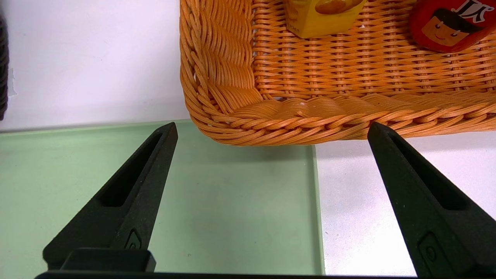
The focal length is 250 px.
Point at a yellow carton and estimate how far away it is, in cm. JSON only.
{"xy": [317, 18], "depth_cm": 19.1}
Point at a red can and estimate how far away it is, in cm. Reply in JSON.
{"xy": [450, 22], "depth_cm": 17.0}
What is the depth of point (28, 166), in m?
0.254
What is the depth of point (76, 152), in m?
0.250
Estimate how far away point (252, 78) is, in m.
0.217
